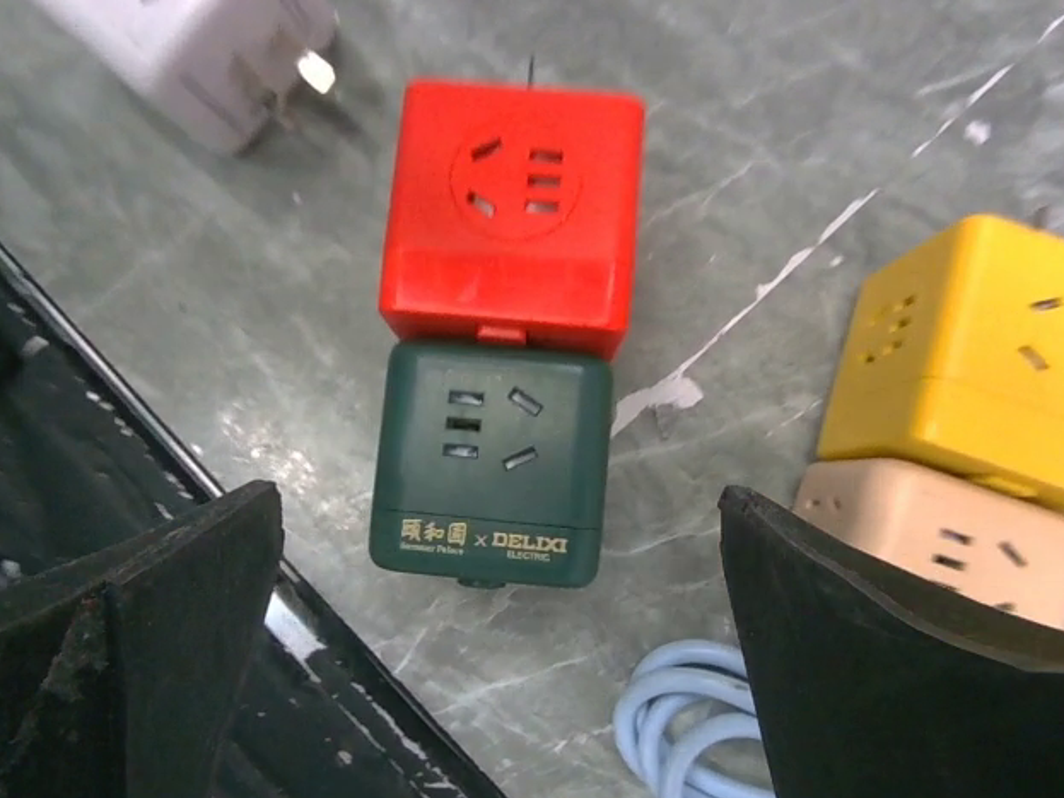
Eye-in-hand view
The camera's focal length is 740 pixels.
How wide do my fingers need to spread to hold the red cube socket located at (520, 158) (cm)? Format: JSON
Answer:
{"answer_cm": 5.7}
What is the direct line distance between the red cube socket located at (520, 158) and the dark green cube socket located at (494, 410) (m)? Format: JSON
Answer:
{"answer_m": 0.060}
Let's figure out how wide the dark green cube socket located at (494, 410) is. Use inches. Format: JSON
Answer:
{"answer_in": 2.1}
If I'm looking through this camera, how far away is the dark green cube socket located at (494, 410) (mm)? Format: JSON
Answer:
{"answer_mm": 176}
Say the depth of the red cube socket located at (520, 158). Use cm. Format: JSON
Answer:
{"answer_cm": 17.5}
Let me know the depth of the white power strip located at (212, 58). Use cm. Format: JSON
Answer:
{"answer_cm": 19.3}
